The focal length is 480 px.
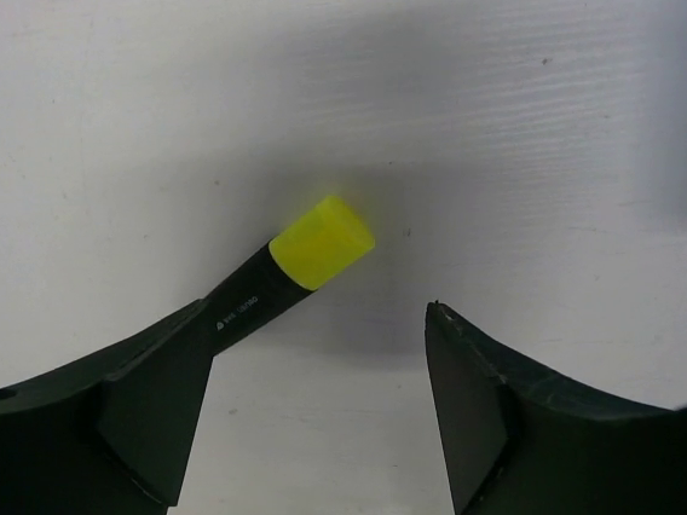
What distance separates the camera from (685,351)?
198mm

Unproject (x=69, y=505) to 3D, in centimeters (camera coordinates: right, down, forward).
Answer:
(-4.2, 3.8, 7.1)

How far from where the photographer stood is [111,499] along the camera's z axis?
82mm

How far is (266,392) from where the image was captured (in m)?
0.244

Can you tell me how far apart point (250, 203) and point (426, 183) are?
68mm

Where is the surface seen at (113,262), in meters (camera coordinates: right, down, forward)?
(-0.104, 0.002, 0.213)

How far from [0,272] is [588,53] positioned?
10.36 inches

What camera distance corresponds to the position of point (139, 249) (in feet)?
0.677

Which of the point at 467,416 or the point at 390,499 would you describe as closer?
the point at 467,416

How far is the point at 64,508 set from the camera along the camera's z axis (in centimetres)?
7.1

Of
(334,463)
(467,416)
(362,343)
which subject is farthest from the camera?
(334,463)

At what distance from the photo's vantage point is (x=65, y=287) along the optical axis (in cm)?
22.4

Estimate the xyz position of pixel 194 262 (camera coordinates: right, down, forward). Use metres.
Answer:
(-0.065, 0.002, 0.207)

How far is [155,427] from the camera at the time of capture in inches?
4.00

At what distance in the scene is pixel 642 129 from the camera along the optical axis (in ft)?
0.508

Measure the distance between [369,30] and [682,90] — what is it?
0.324 ft

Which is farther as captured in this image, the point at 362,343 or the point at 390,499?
the point at 390,499

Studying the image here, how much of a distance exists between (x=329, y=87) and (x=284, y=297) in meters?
0.082

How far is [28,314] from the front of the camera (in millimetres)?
238

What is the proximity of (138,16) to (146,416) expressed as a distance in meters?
0.130

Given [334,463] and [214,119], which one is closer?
[214,119]

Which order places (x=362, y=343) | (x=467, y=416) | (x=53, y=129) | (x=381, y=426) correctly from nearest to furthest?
(x=467, y=416) → (x=53, y=129) → (x=362, y=343) → (x=381, y=426)

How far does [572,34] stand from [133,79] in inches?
5.74
